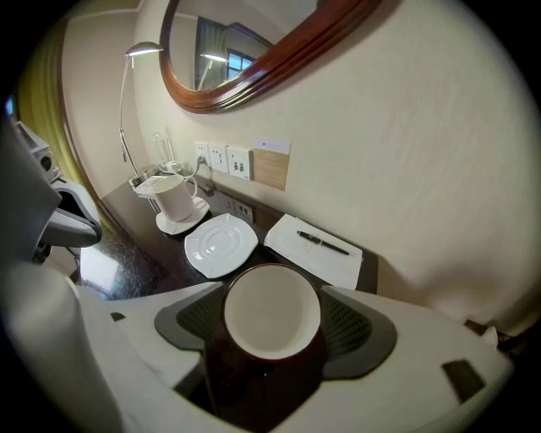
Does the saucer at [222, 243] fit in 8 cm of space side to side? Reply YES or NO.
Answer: NO.
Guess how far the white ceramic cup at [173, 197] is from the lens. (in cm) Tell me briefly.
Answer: Around 23.9 cm.
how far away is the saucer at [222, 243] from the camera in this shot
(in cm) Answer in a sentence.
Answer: It's about 25.4 cm away.
